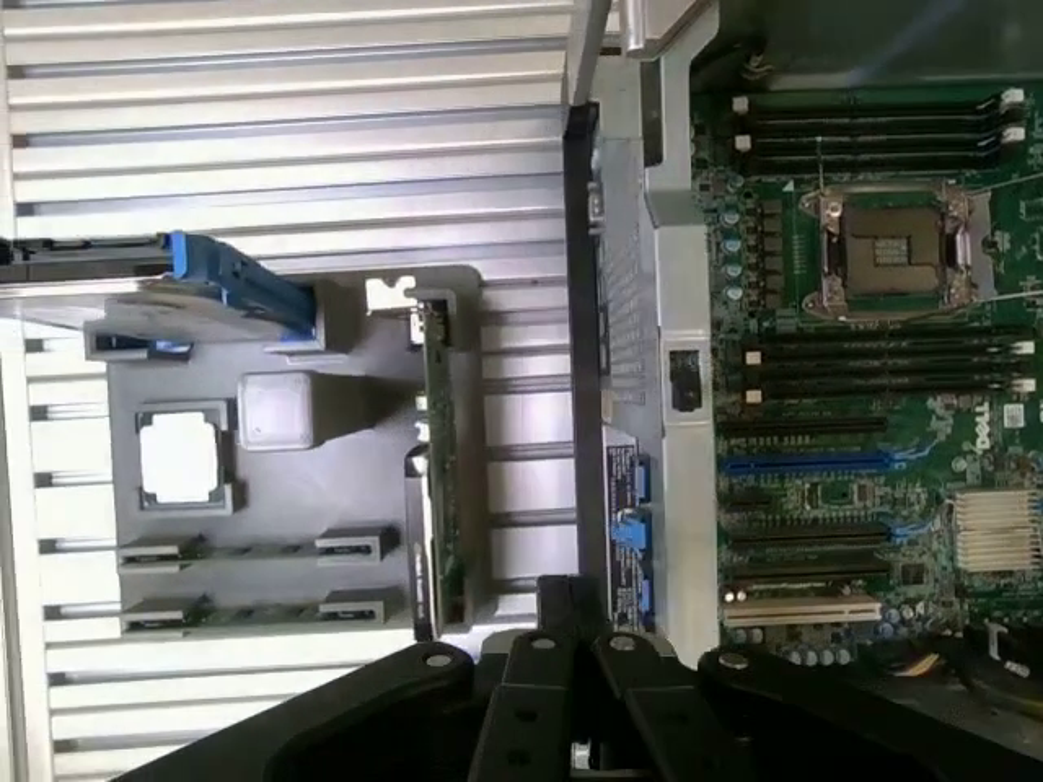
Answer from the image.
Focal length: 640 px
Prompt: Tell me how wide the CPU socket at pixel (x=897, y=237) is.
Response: That'd be about 7.9 centimeters.

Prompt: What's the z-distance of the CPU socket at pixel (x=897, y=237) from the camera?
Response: It's about 35.5 centimeters away.

